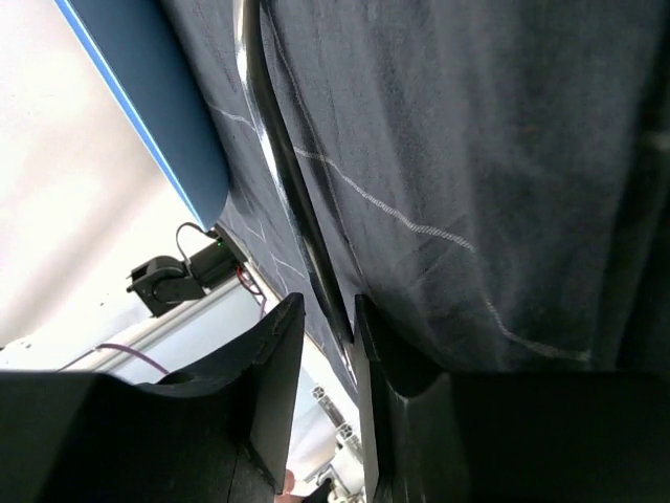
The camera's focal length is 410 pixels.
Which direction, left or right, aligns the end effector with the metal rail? left
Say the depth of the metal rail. 7.7 centimetres
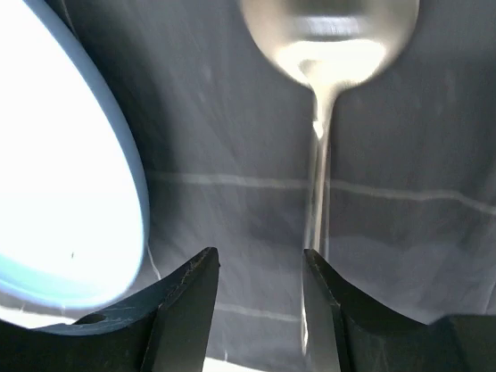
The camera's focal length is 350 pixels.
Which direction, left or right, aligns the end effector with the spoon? right
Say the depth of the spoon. 10.7 centimetres
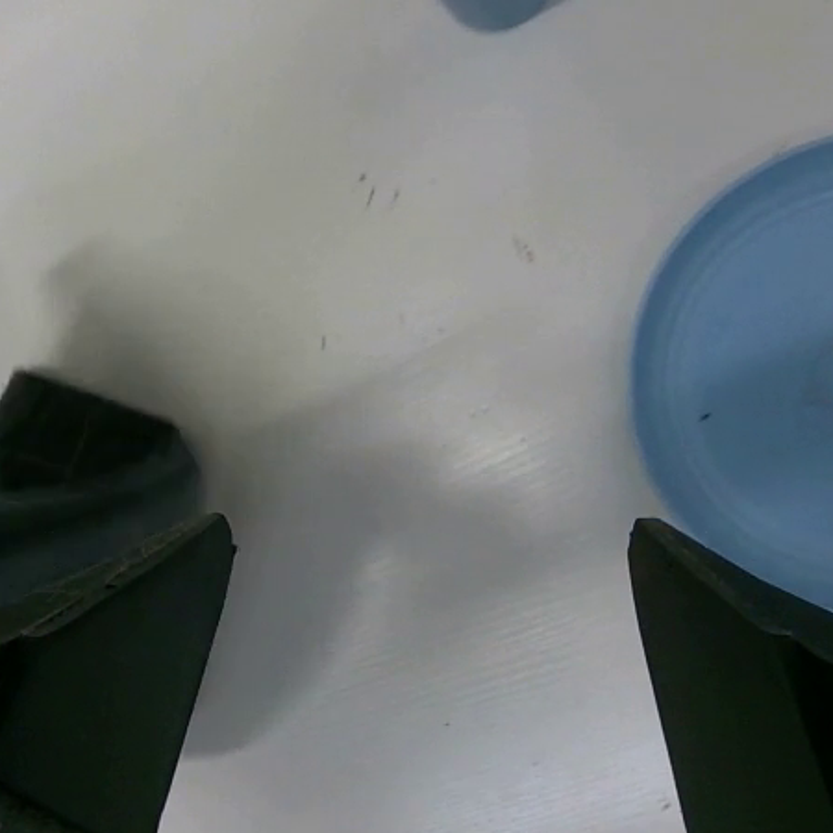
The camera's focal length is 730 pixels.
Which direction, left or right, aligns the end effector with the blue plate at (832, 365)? right
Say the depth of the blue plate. 31.8 centimetres
